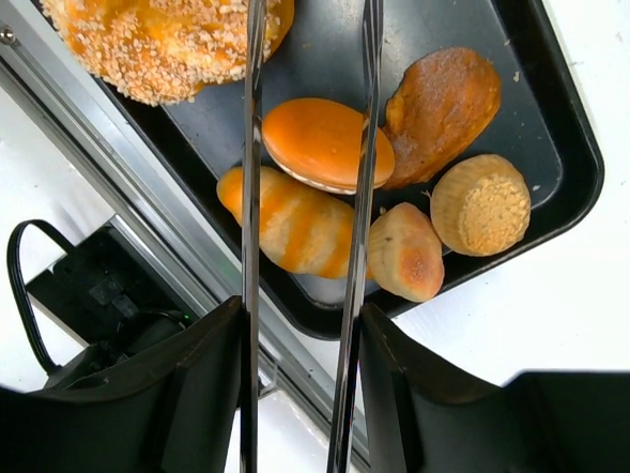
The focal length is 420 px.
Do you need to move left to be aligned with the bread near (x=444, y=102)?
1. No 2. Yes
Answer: 1
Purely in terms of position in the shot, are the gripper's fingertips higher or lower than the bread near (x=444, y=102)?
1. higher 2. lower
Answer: 2
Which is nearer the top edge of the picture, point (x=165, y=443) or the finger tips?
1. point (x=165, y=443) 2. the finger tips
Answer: 2
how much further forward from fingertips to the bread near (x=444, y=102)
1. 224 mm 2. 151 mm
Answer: 2
